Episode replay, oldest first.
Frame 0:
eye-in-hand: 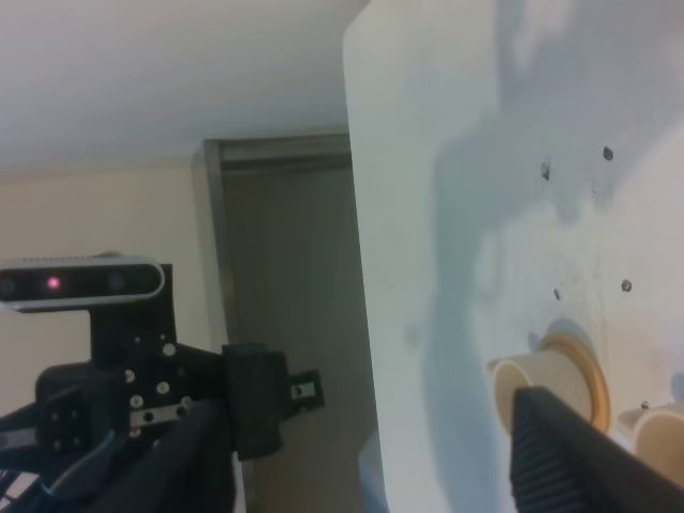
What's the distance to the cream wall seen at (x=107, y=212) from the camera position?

It's 1.48 m away.

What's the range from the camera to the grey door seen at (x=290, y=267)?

About 1.56 m from the camera.

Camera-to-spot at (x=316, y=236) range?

It's about 1.58 m away.

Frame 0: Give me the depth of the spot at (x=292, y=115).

1.22 m.

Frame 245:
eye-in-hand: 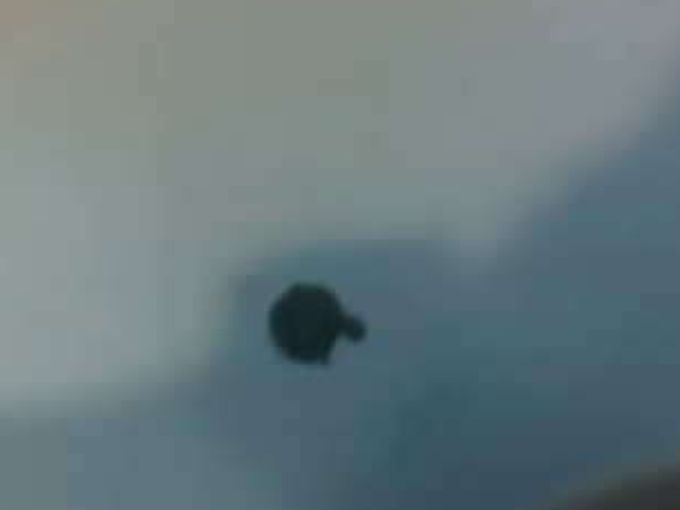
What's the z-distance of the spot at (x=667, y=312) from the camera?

About 0.16 m.

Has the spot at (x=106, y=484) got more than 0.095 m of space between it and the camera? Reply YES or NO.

YES

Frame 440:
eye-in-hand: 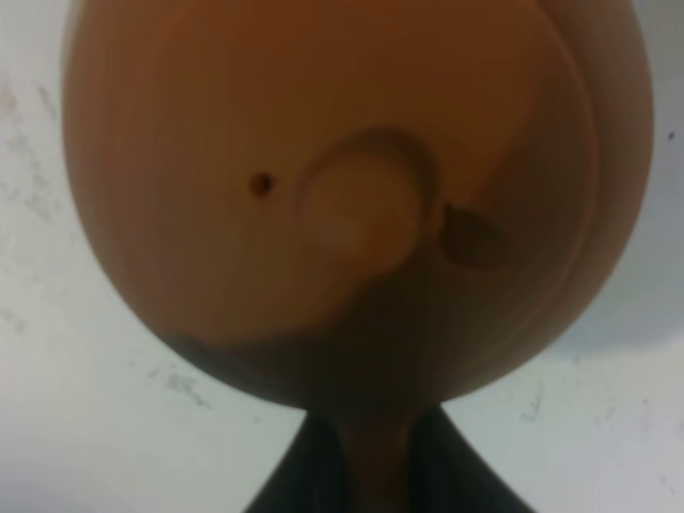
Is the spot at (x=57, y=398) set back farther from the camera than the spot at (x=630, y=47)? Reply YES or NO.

YES

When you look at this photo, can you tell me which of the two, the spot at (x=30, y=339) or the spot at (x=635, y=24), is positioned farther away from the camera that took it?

Looks like the spot at (x=30, y=339).

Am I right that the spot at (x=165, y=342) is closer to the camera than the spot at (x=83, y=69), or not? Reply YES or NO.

NO

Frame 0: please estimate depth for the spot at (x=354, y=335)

1.63 m, roughly.

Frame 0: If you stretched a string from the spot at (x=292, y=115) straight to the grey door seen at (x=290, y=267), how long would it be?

It comes to 0.45 m.

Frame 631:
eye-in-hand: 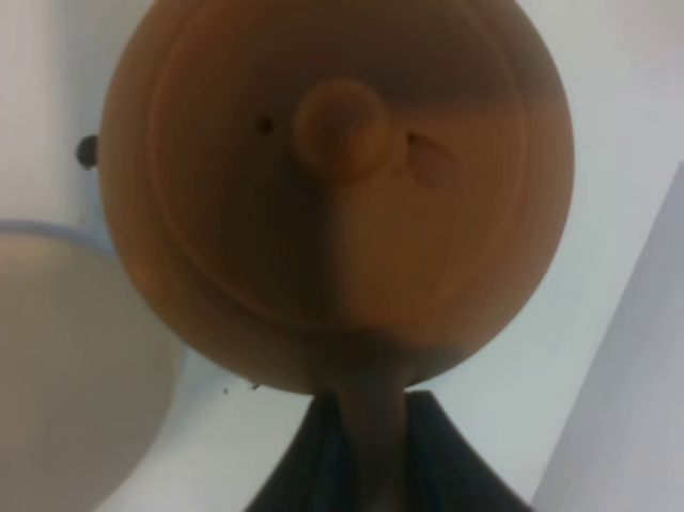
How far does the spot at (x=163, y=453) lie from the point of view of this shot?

It's roughly 0.24 m from the lens.

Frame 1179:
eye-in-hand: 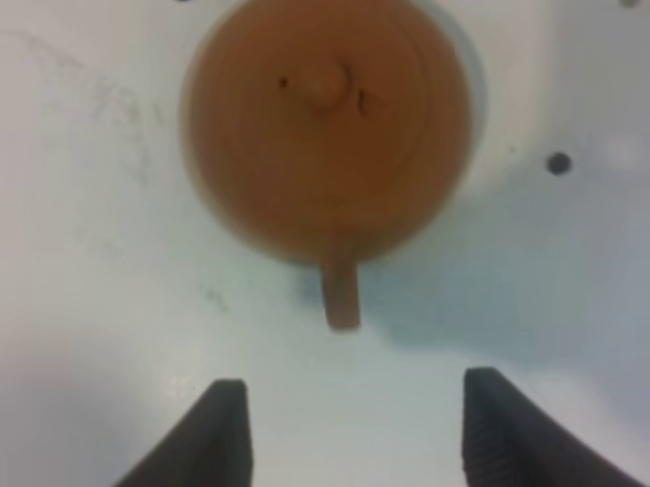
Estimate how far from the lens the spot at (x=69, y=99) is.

It's about 0.24 m away.

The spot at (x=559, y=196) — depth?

The depth is 0.24 m.

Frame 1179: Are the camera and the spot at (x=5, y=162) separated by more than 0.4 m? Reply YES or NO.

NO

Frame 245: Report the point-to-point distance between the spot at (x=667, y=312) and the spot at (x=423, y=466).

I'd say 0.03 m.

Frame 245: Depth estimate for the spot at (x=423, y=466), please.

0.16 m.

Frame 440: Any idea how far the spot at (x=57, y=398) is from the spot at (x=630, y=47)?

0.16 m or so.

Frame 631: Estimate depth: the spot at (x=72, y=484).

About 0.21 m from the camera.

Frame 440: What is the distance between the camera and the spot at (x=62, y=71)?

About 0.14 m.

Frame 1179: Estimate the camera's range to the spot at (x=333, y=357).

I'd estimate 0.24 m.

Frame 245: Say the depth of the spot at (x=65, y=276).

Looks like 0.15 m.

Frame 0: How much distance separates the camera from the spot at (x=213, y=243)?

It's about 1.50 m away.

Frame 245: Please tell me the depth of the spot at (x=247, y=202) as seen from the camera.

It's 0.16 m away.

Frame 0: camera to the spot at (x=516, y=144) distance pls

Estimated at 0.43 m.

